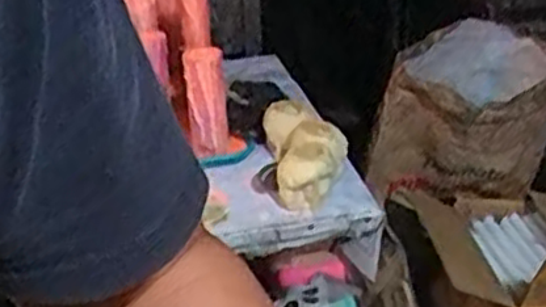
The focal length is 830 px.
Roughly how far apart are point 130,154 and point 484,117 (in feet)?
4.138

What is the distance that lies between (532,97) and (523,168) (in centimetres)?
14.4

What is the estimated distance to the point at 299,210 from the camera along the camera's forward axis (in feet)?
3.620

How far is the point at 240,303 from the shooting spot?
13.87 inches

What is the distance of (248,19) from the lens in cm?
163.3

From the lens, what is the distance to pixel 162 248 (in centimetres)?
30.0

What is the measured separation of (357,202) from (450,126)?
0.442 metres

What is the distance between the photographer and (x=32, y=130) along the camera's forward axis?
241mm

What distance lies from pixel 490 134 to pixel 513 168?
0.531 feet

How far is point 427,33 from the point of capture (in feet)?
5.223

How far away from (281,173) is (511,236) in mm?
692

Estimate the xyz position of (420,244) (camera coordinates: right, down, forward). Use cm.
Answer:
(26.3, 16.2, 146.9)

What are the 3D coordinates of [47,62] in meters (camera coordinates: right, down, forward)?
(-0.063, -0.025, 0.234)

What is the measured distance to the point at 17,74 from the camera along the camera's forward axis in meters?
0.227

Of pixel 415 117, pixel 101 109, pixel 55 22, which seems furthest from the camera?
pixel 415 117

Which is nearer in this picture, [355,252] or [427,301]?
[355,252]

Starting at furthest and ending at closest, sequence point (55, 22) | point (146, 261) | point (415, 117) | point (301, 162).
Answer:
point (415, 117) → point (301, 162) → point (146, 261) → point (55, 22)

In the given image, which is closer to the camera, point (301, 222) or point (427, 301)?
point (301, 222)

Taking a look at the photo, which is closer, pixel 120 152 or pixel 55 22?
pixel 55 22

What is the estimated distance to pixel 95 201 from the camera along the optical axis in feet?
0.905

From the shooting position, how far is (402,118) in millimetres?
1563

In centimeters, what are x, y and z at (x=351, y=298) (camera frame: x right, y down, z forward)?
(14.9, 27.7, 158.0)

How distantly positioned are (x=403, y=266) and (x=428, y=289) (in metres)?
0.061
